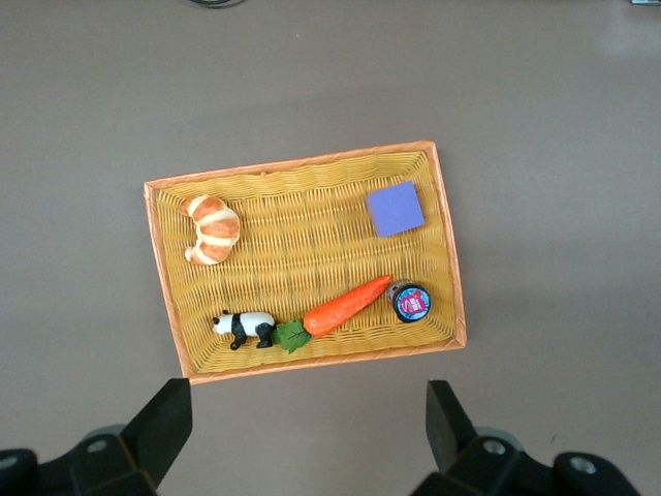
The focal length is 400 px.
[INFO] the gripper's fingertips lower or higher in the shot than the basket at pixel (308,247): lower
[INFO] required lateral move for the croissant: left
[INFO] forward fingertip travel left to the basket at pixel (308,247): 17.1 inches
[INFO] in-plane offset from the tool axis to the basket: left: 1.1 inches, up: 1.2 inches
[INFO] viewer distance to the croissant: 21.6 inches
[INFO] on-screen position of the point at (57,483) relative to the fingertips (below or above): below
